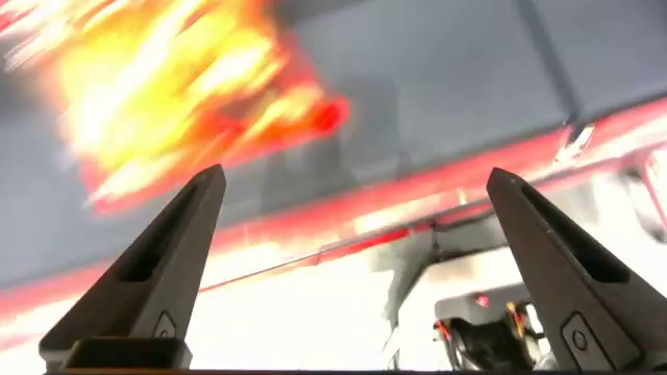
How far is point (225, 152) from me, looking through this camera? In metres, please. I'd estimate 0.255 metres.
What depth does the camera see point (390, 155) at? In metres, please. Roughly 0.251 metres from the viewpoint.
Point (198, 129) is how far from the camera? In metres, please. Maybe 0.236 metres.
Report the depth value at point (601, 122). In metres, please. Close to 0.247 metres.
What's the distance between point (390, 155) and point (225, 152)? In metres, please. The distance is about 0.121 metres.
